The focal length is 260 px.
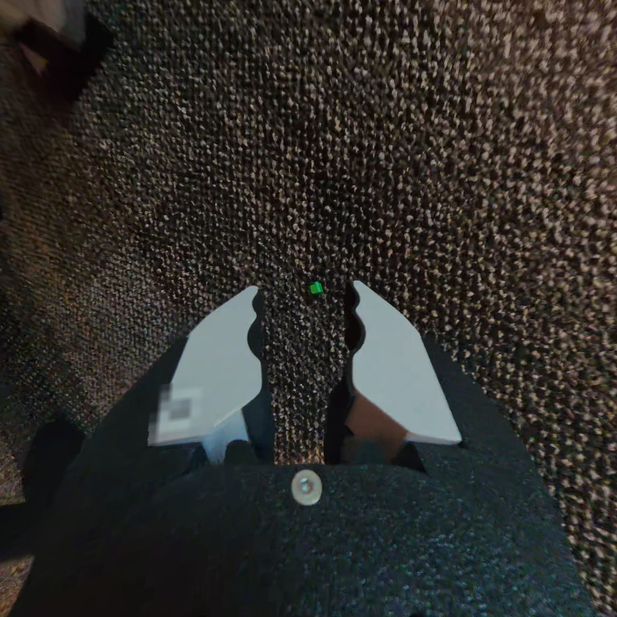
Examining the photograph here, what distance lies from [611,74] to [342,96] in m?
0.145

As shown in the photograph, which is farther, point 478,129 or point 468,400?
point 478,129

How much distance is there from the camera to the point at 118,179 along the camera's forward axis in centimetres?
25.6

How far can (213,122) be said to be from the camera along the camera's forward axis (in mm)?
217

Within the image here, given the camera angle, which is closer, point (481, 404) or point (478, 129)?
point (481, 404)

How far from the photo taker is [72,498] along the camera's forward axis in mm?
51

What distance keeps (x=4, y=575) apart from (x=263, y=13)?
73.4 cm

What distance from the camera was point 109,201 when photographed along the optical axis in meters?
0.262

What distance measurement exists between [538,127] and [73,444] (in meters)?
0.506

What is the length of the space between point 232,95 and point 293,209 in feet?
0.354

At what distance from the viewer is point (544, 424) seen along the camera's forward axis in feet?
0.517

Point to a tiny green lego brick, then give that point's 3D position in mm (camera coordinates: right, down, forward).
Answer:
[316, 288], at (6, -15, 190)

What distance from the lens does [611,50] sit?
5.33 inches

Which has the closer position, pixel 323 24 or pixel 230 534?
pixel 230 534

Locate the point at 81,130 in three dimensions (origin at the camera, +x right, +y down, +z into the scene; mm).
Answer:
(-234, -184, 267)

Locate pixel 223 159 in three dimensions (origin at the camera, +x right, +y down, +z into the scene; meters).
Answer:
(-0.071, -0.125, 0.216)

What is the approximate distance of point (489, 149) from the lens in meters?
0.156

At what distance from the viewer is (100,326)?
0.281 meters
